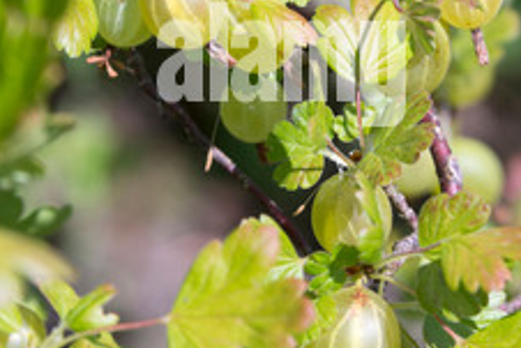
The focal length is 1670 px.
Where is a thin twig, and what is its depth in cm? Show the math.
Location: (215, 150)
Opposite edges: (130, 54), (310, 252)
Span in pixels = sqrt((310 - 130)**2 + (252 - 54)**2) = 268 px
Actual span ~ 5.0 cm
Depth = focal length * actual span / span in pixels = 1670 * 5.0 / 268 = 31.2 cm
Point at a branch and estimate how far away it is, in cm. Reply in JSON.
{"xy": [446, 167], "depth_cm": 31.0}
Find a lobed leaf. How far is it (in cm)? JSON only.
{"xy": [233, 314], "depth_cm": 26.3}
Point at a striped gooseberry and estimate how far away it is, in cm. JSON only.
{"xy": [356, 344], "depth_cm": 29.0}
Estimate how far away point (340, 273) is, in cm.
29.2
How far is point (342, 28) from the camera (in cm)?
30.1
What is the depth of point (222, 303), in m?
0.27
